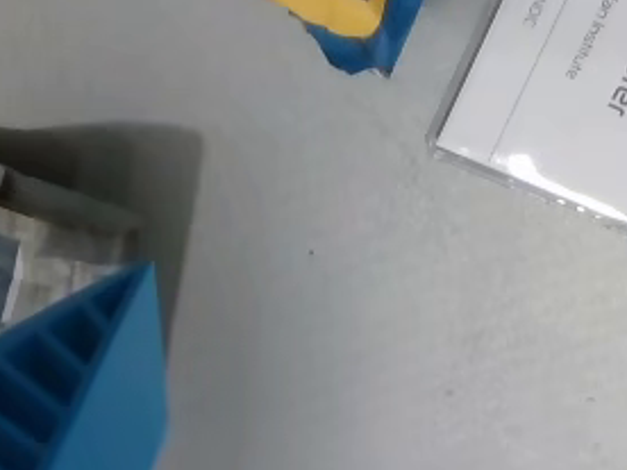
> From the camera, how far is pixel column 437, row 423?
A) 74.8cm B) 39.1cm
B
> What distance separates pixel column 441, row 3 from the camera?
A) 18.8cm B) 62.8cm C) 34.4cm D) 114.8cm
C
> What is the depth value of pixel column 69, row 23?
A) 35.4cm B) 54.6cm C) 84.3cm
A
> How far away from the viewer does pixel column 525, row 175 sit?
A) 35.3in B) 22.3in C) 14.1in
C
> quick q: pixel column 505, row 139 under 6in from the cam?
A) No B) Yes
A
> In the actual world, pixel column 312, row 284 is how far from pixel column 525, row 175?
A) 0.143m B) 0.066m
B
